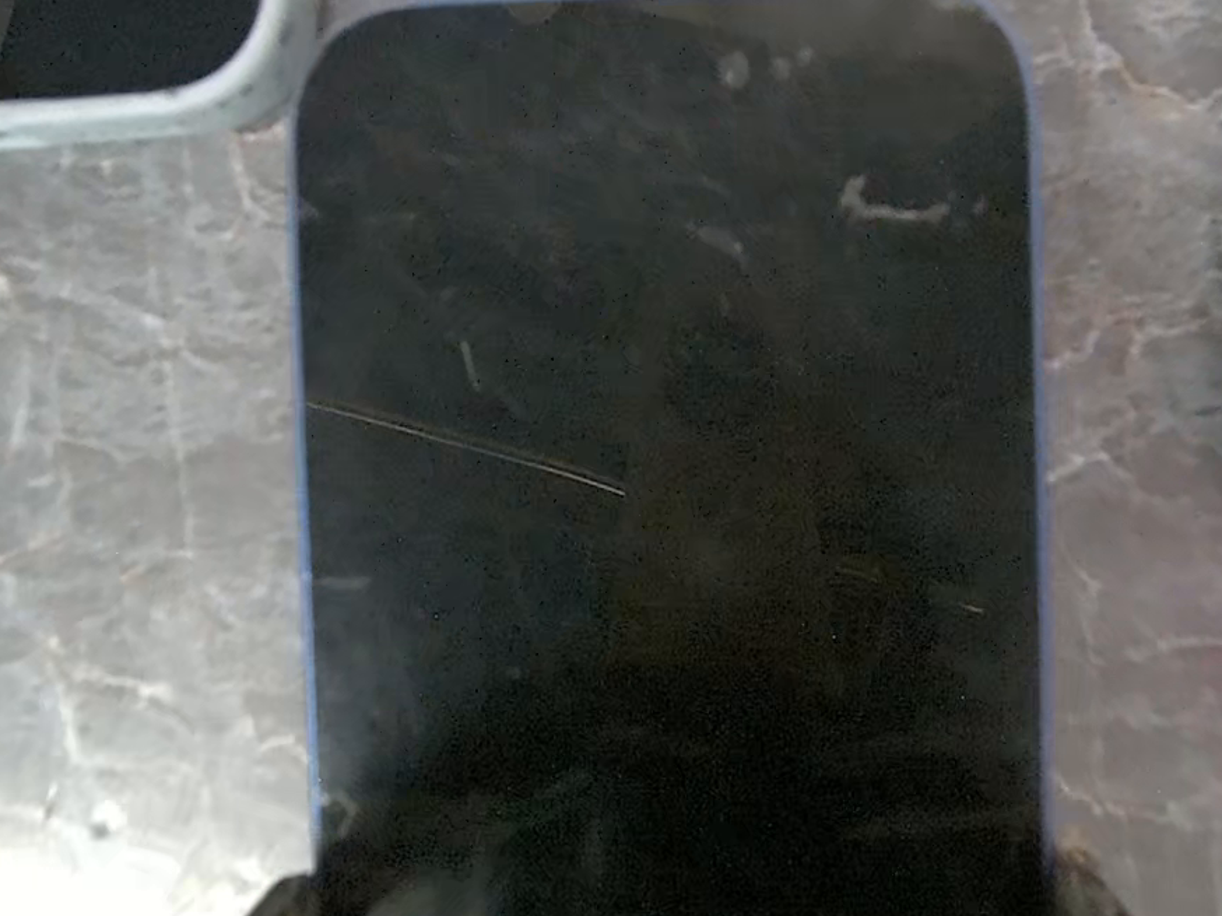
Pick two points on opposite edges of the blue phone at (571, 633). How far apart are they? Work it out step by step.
Actual span ~ 6.5 cm
Edge pixels: (308, 639), (1041, 623)
Span in pixels = sqrt((1041 - 308)**2 + (639 - 623)**2) = 733 px
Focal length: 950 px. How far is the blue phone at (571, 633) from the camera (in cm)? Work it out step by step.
Depth = focal length * actual span / span in pixels = 950 * 6.5 / 733 = 8.4 cm
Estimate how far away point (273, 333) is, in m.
0.11
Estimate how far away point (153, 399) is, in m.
0.11
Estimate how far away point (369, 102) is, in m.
0.09
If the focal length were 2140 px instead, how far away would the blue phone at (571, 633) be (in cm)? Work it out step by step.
Depth = focal length * actual span / span in pixels = 2140 * 6.5 / 733 = 19.0 cm
